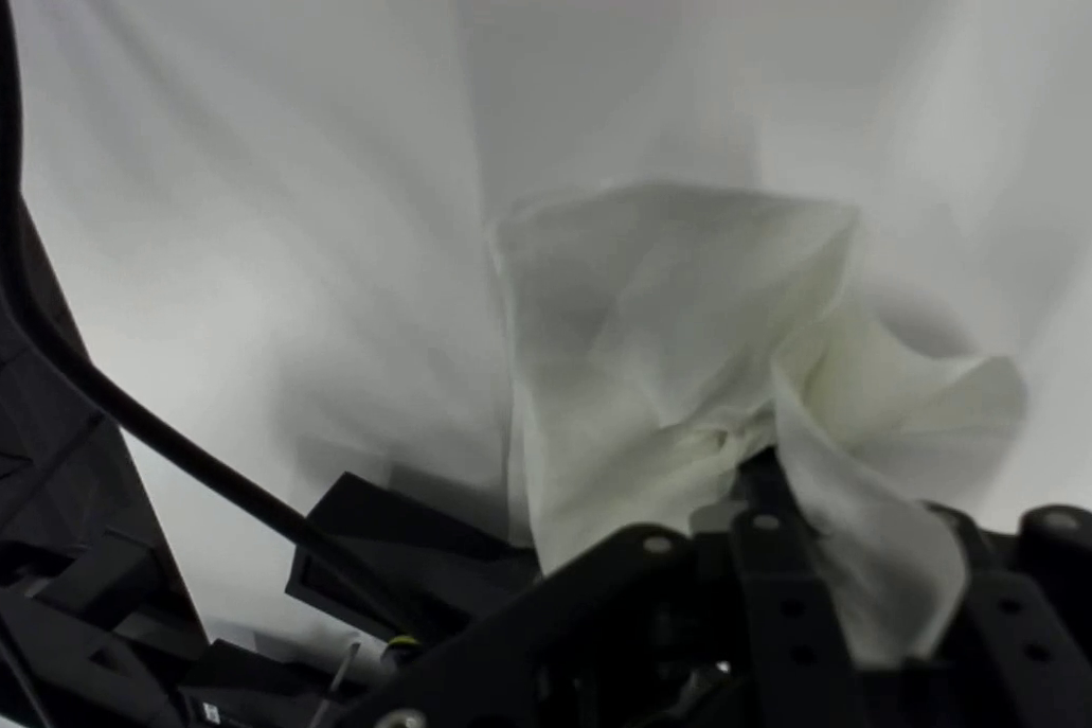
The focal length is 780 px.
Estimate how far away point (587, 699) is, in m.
0.103
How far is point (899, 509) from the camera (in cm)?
12.8
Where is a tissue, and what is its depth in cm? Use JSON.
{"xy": [643, 306], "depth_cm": 15.9}
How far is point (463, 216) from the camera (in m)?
0.166
